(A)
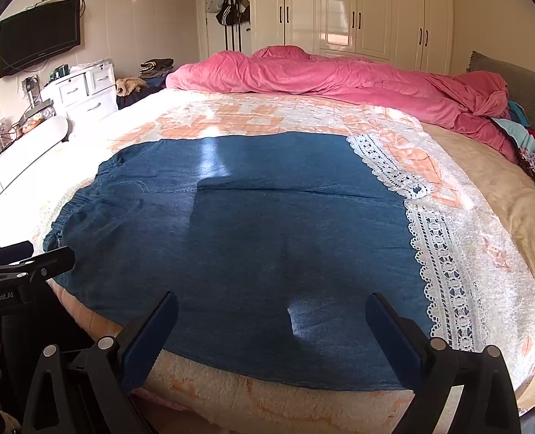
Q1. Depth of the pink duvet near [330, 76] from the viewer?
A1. 70.7 centimetres

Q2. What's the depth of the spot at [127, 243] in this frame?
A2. 19.9 centimetres

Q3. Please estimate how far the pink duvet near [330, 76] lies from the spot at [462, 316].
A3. 82.9 centimetres

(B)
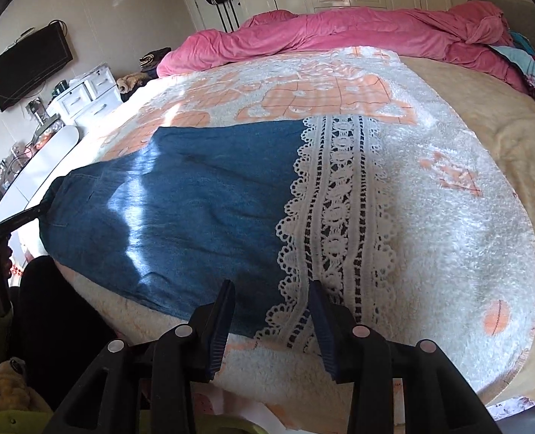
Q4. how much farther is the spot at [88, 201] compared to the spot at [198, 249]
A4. 9.2 centimetres

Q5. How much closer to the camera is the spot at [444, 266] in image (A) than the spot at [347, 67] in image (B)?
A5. 22.1 centimetres

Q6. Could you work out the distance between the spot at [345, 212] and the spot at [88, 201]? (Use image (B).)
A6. 32.0 centimetres

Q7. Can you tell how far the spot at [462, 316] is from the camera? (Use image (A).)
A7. 13.2 centimetres

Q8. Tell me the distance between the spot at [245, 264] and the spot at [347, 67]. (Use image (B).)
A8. 46.8 centimetres

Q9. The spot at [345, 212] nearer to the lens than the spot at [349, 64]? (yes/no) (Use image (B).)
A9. yes

